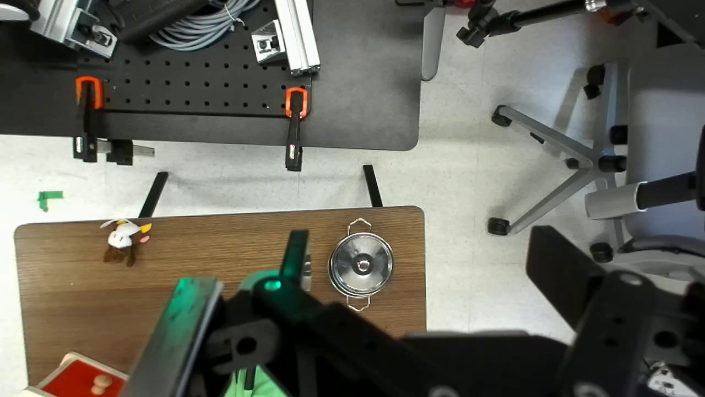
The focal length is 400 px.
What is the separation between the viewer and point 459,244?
136.1 cm

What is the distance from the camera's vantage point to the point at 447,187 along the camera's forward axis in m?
1.34

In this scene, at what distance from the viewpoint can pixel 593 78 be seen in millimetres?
1308

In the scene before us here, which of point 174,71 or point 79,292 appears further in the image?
point 79,292

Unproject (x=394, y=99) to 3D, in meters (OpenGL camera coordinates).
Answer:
(0.060, 0.150, -0.603)

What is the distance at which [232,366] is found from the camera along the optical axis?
10.9 centimetres

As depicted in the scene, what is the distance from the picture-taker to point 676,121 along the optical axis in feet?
2.83

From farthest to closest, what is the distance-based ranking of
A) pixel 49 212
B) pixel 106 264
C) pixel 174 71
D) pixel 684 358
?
pixel 49 212 > pixel 106 264 > pixel 174 71 > pixel 684 358

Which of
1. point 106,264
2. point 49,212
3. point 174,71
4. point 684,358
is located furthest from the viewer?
point 49,212

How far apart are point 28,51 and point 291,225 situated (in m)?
0.42

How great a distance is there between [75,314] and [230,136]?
36.6 centimetres

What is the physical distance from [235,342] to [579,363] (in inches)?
3.15

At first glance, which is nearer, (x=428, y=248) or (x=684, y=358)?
(x=684, y=358)

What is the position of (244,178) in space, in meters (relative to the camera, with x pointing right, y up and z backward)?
(-0.350, 0.068, -1.294)

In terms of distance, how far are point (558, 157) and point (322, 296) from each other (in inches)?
42.23

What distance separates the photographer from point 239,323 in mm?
108

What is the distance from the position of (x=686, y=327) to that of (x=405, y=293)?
21.59 inches

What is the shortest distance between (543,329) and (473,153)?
2.136 feet

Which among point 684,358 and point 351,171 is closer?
point 684,358

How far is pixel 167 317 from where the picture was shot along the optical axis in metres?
0.10

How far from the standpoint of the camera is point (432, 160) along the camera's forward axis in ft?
4.38

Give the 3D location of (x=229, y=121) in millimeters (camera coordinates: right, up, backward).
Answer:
(-176, 111, -570)

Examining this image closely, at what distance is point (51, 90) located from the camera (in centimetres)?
53.8
